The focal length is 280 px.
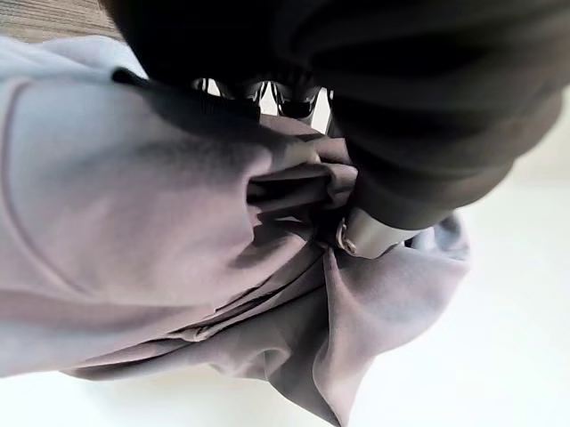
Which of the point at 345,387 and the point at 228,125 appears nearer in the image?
the point at 228,125

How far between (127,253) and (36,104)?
4.0 centimetres

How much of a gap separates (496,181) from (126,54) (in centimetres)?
10.4

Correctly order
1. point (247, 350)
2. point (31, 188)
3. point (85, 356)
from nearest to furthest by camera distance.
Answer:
point (31, 188)
point (85, 356)
point (247, 350)

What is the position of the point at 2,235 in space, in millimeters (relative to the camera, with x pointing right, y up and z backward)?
(-68, -1, -65)

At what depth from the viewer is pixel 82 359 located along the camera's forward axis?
0.300ft

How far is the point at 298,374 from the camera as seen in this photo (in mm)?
119

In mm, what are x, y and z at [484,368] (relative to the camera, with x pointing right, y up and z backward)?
(213, -154, -308)

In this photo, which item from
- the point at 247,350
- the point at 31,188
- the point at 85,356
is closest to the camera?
the point at 31,188

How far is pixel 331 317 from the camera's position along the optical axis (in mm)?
102

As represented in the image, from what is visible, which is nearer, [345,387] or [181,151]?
[181,151]

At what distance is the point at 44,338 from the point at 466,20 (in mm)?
126

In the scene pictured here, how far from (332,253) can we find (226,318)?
0.050 meters

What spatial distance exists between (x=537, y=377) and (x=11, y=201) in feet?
1.423

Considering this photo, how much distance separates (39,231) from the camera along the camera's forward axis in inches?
2.66

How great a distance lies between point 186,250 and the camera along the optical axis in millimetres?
81

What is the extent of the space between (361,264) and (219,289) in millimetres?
53

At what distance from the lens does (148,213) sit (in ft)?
0.246

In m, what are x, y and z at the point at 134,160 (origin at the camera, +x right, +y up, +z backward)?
(-0.041, 0.018, -0.073)

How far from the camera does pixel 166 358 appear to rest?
0.126 meters

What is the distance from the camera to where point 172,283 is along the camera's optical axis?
83 millimetres

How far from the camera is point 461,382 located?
298 mm
